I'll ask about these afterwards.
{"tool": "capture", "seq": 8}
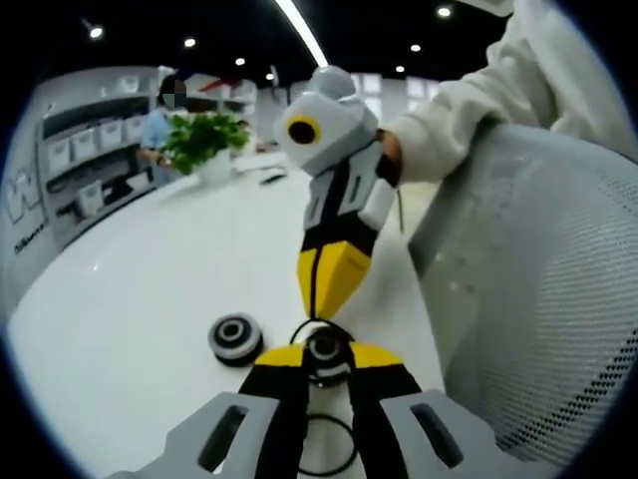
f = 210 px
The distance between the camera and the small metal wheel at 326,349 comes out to 12.4 centimetres.
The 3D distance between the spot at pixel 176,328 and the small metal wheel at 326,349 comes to 14.5 centimetres.
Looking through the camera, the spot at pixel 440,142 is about 19.1 centimetres away.
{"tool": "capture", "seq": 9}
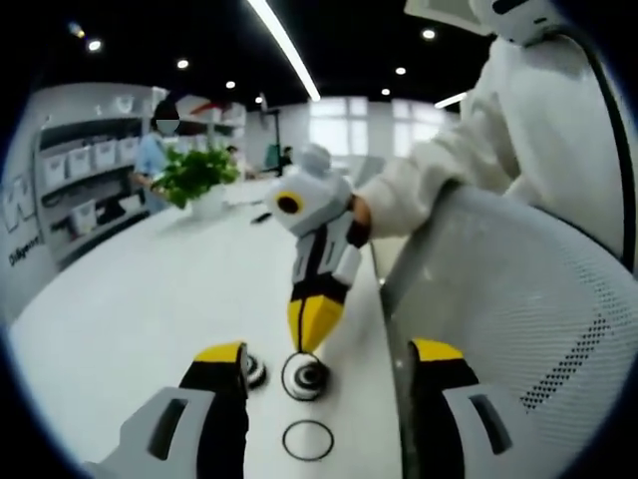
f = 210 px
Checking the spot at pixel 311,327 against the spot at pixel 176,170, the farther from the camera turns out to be the spot at pixel 176,170.
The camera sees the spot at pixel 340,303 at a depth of 17.3 centimetres.
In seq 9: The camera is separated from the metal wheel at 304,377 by 17.2 centimetres.
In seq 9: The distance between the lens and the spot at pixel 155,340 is 20.8 centimetres.
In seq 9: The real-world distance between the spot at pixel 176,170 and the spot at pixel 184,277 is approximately 50.3 centimetres.
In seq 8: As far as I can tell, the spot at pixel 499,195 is 14.9 centimetres from the camera.
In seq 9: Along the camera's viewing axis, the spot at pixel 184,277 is 36.5 centimetres out.
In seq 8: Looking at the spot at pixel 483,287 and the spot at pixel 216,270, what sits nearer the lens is the spot at pixel 483,287.
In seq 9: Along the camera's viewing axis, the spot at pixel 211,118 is 273.9 centimetres out.
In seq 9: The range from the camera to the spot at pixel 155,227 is 74.0 centimetres.
